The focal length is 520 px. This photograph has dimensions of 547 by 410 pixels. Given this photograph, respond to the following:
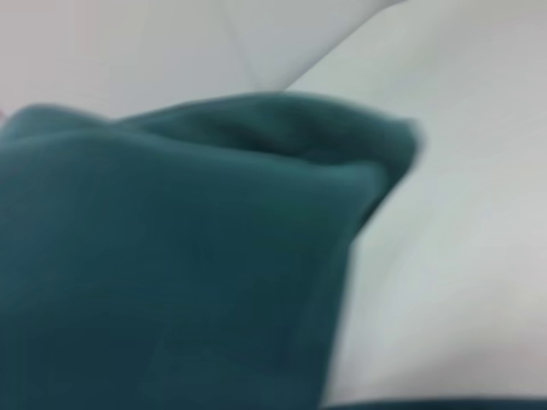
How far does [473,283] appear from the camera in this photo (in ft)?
1.040

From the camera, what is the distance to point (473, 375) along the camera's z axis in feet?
0.865

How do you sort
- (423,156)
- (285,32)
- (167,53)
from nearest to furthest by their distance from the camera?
(423,156) → (167,53) → (285,32)

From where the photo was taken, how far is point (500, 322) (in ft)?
0.930

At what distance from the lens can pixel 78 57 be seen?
2.327 ft

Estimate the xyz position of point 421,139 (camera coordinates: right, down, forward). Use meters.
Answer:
(0.140, -0.066, 0.509)

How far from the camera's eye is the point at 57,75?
2.278 feet

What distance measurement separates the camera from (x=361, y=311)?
0.341m

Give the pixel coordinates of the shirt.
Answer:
[172,273]

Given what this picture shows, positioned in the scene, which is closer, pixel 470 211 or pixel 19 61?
pixel 470 211

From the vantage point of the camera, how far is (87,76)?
2.357 ft

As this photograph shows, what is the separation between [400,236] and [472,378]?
0.145 meters

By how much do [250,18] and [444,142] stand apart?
511 mm

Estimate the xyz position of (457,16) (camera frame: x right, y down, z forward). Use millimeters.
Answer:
(269, -288, 788)

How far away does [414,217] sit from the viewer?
405 millimetres

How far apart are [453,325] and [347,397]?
0.073 metres

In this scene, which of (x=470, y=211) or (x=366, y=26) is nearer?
(x=470, y=211)
